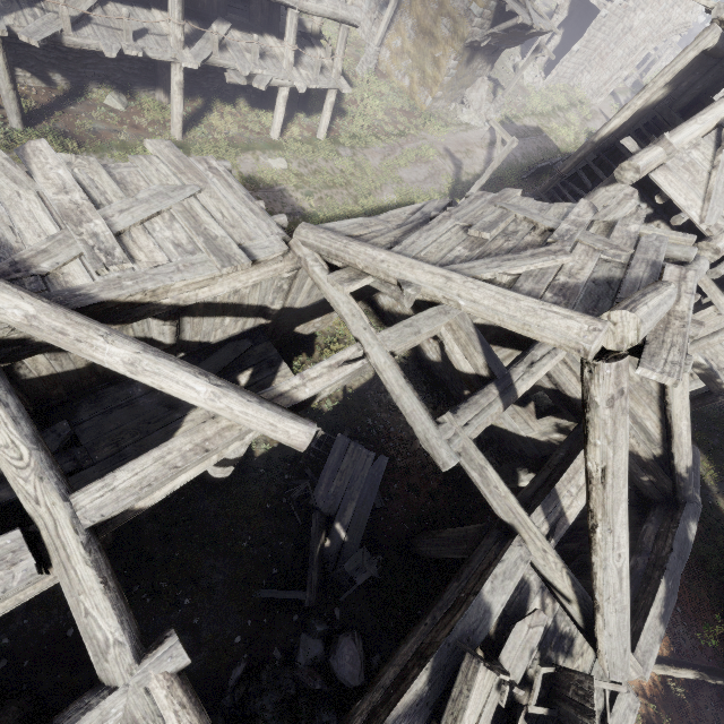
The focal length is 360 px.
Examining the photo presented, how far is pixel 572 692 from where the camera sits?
4.65m

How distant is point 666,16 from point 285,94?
123 feet

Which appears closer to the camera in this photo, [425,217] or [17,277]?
[17,277]

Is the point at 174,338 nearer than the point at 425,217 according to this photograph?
Yes

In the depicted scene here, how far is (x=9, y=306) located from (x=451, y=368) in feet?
34.3

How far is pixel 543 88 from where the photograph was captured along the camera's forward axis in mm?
32906

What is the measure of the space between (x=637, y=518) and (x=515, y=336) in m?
5.13

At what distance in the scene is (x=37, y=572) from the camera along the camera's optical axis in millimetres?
3463

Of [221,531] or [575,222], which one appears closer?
[575,222]

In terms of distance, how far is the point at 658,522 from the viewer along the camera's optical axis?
7844mm

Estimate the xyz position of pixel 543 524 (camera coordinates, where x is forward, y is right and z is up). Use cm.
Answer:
(607, 305, -272)

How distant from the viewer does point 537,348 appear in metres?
8.15

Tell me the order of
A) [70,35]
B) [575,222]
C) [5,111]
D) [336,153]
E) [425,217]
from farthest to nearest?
[336,153], [5,111], [70,35], [425,217], [575,222]

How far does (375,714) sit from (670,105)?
21.8 m

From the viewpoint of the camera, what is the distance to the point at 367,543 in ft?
28.9

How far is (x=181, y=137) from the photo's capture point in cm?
1403

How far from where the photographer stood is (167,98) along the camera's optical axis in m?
14.5

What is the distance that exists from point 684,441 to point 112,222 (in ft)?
37.2

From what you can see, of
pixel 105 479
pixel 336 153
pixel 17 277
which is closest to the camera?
pixel 105 479

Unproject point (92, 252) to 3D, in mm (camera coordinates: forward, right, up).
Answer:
(4906, -3657, 1480)

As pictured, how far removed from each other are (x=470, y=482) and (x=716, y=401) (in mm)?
9145

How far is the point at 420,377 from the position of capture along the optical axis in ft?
41.5

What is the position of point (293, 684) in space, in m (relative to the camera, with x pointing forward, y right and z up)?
(6.73, -1.27, -6.01)
